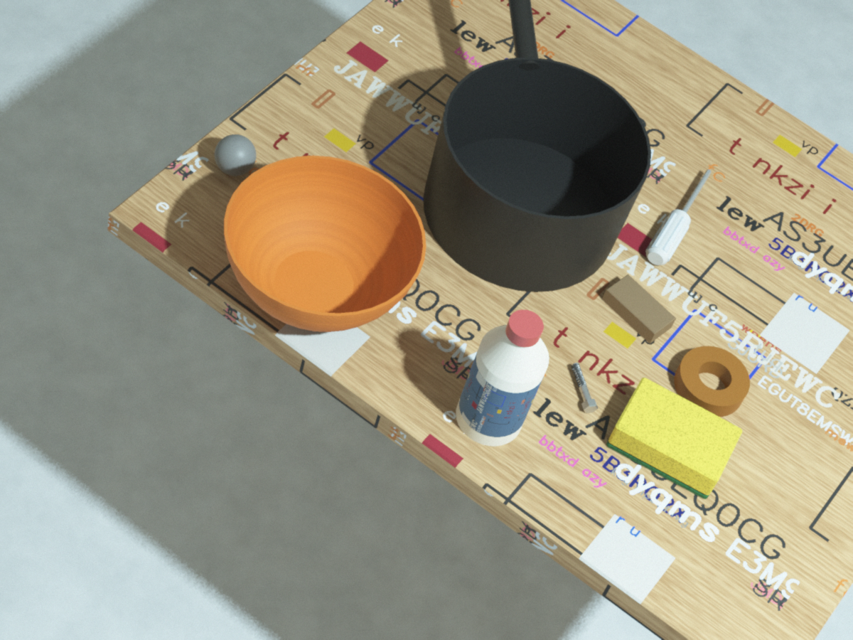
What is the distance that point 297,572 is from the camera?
7.177 ft

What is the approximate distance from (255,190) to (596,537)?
441 millimetres

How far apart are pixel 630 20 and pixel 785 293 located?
379 mm

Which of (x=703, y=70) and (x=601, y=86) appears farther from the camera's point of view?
(x=703, y=70)

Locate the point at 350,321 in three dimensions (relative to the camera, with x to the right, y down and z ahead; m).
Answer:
(-0.066, 0.001, 1.587)

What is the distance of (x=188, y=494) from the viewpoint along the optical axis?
7.289ft

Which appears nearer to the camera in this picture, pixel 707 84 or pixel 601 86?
pixel 601 86

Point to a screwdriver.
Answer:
(672, 230)

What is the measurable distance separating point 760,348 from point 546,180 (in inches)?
10.66

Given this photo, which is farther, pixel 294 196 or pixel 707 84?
pixel 707 84

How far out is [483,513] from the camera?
2.287 m

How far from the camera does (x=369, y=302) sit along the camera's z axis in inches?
65.72

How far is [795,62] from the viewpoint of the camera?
2893 millimetres

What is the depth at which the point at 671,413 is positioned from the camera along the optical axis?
1634mm

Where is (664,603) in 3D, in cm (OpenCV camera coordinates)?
(20.5, 24.3, 155.6)

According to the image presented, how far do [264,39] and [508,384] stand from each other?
1.289m

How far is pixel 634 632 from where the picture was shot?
2.227 m

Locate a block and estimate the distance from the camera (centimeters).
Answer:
(638, 308), 172.0 centimeters

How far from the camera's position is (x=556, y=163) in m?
1.829
